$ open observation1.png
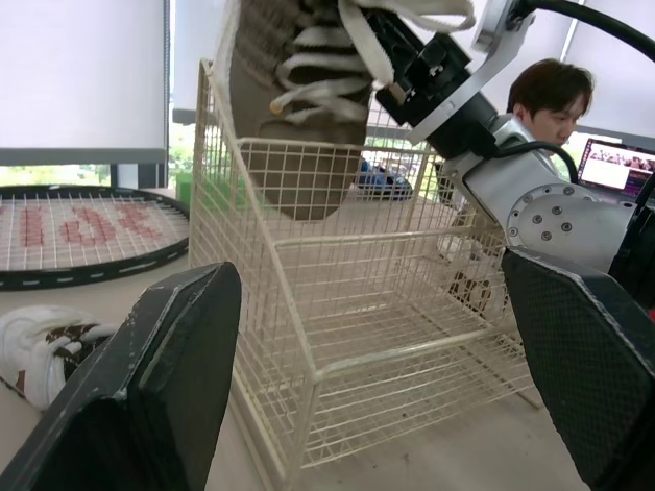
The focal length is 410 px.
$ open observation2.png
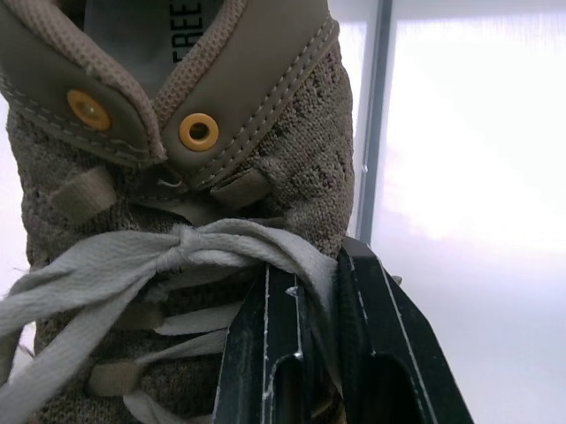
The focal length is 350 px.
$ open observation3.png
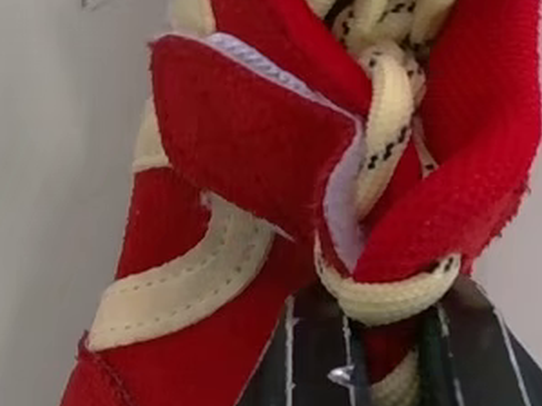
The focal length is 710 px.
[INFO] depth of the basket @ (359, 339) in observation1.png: 39 cm.
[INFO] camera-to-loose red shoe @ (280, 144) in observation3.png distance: 8 cm.
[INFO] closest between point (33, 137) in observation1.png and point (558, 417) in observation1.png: Point (558, 417) in observation1.png.
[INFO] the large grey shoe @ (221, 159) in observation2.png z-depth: 8 cm.
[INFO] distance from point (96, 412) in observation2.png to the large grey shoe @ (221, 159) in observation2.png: 7 cm.
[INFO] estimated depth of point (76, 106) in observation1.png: 66 cm.
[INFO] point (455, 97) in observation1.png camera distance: 23 cm.
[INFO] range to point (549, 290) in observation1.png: 8 cm.
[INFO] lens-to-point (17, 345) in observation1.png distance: 25 cm.
